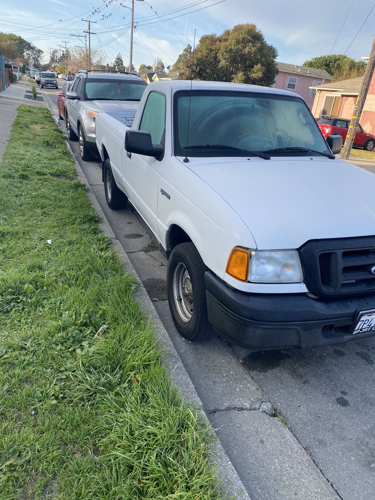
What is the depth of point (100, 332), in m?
2.801
